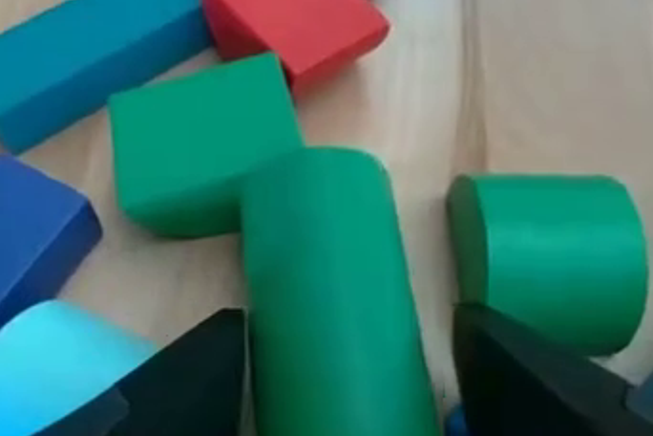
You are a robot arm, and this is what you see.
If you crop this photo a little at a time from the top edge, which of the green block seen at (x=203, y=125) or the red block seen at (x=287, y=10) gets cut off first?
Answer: The red block.
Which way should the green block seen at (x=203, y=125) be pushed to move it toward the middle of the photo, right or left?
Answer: Right.
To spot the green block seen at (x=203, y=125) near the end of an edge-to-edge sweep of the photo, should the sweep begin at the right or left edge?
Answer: Right.
